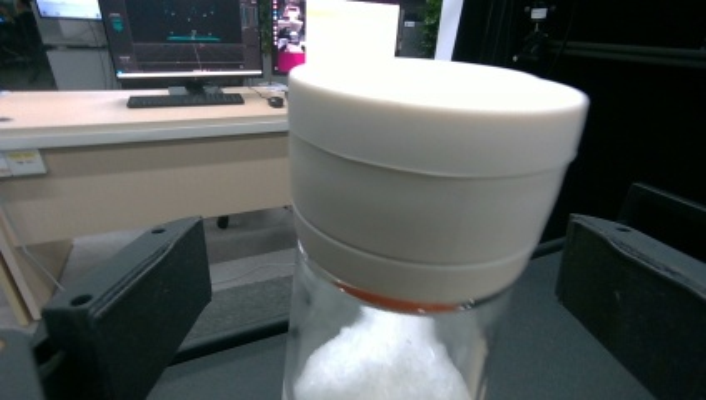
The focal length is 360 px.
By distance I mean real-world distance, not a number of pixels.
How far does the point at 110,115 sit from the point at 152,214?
0.405 metres

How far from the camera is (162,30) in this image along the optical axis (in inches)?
66.05

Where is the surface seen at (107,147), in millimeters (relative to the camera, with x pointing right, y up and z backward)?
(-871, 189, -1272)

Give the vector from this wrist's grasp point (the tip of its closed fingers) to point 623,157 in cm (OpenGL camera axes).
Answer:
(62.2, 10.8, -72.5)

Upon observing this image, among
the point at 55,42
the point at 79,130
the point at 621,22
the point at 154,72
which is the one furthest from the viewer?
the point at 55,42

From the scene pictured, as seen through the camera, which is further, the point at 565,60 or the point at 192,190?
the point at 192,190

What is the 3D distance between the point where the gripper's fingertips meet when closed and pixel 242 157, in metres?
1.403

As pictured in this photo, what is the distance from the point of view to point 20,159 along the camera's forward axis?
119.9 cm

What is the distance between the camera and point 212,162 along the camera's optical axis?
140.6 cm

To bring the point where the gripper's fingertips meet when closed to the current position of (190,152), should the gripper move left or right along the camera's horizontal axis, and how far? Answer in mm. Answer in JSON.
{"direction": "left", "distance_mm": 626}

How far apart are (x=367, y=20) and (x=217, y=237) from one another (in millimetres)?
1391

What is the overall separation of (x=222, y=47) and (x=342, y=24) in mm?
598

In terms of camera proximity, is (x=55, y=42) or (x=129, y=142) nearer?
(x=129, y=142)

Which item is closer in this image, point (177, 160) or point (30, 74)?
point (177, 160)

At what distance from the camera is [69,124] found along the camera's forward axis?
125.0 centimetres

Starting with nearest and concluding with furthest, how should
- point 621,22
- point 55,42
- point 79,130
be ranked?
point 621,22 → point 79,130 → point 55,42

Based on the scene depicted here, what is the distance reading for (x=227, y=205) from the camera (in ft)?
4.932

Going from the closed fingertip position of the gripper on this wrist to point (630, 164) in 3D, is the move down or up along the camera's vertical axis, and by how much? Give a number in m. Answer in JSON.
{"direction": "up", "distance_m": 0.091}

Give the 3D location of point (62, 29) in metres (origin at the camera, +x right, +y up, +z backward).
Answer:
(-2.803, 1.652, -3.461)

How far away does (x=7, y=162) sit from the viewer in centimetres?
119.1

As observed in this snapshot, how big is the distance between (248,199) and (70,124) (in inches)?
26.08

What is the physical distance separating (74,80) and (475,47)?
429.1 centimetres

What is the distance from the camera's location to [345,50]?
5.832 feet

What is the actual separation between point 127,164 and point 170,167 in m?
0.144

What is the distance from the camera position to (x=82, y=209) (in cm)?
132.8

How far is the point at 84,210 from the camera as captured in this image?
4.372 ft

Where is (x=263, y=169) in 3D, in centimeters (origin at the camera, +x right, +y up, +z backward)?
(-36.5, 12.9, -147.8)
